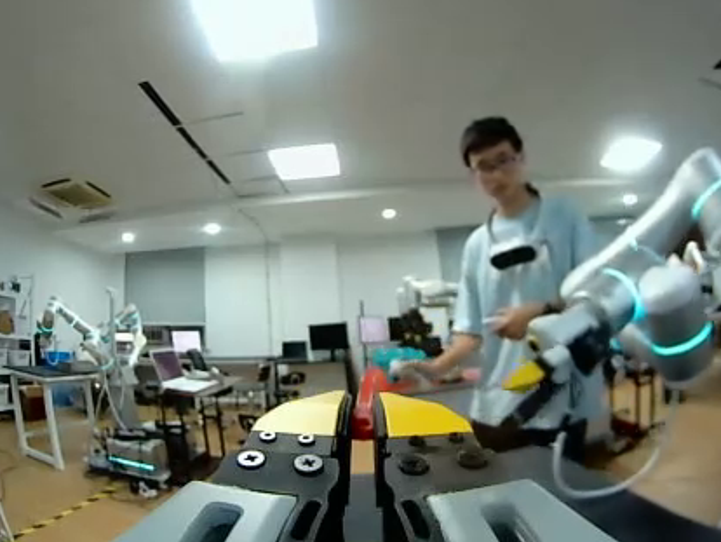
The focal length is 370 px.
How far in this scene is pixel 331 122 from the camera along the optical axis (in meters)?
2.66

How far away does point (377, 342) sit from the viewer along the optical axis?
4703 mm

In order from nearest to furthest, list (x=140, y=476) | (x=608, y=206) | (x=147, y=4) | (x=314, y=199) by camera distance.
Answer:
(x=147, y=4)
(x=140, y=476)
(x=314, y=199)
(x=608, y=206)

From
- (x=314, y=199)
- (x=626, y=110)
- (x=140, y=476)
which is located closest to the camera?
(x=140, y=476)

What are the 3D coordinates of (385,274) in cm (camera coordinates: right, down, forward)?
(33.7, 4.9, 493.3)

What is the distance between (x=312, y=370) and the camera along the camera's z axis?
4439 millimetres

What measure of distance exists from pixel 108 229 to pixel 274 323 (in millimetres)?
2594

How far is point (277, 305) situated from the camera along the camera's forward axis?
487.5 cm

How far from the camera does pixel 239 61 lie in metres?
1.84

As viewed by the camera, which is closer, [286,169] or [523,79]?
[523,79]

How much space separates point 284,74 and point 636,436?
353.4 centimetres

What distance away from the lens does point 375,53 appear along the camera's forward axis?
6.319 ft

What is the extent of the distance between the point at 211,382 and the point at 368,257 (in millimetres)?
2987

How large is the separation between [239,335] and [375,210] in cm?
251.3

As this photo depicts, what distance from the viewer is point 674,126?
8.806ft

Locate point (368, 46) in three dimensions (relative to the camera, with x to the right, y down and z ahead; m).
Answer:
(0.042, -1.297, 1.858)

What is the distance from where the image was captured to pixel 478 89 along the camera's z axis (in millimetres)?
2333

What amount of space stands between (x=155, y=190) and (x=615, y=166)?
5.38m

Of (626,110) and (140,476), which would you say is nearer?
(140,476)

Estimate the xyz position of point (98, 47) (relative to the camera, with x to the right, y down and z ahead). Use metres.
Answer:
(-1.501, -1.205, 1.399)

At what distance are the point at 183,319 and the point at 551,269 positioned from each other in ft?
16.98

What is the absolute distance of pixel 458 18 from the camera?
164.1 centimetres

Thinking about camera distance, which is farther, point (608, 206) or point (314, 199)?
point (608, 206)
